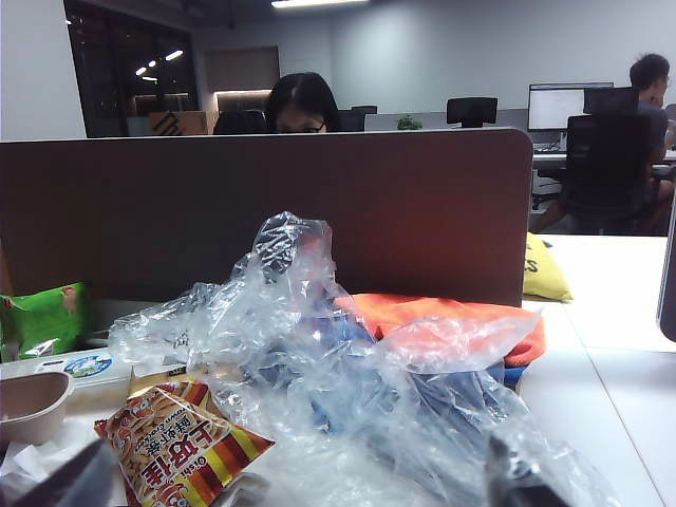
**As seen in the photo, which lies farther from the camera: the spot at pixel [640, 91] or the spot at pixel [319, 193]?**
It's the spot at pixel [640, 91].

**Which of the spot at pixel [332, 196] or the spot at pixel [223, 50] is the shorter distance from the camera?**
It's the spot at pixel [332, 196].

**Looking at this photo, is the spot at pixel [160, 33] or the spot at pixel [171, 398] farther from where the picture was taken?**
My answer is the spot at pixel [160, 33].

**Looking at this photo, what's the depth of the spot at pixel [521, 353], in millimeters?**
Roughly 538 millimeters from the viewpoint.

